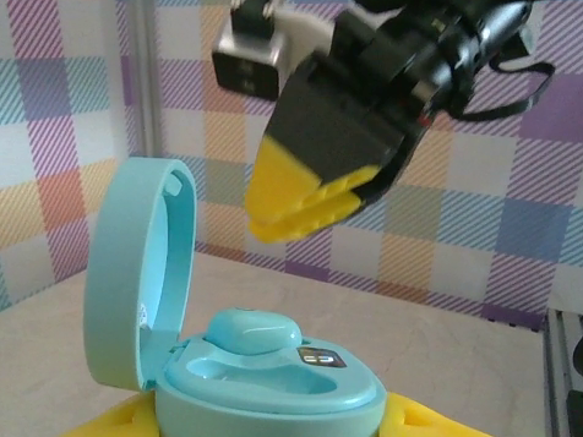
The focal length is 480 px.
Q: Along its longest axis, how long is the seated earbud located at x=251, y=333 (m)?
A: ~0.02m
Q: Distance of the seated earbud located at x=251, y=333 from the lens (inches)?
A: ~4in
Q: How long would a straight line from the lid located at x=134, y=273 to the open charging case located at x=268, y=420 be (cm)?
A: ~3cm
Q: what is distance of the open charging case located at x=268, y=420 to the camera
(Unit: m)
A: ~0.06m
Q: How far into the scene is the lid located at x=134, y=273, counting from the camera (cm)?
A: ~6cm
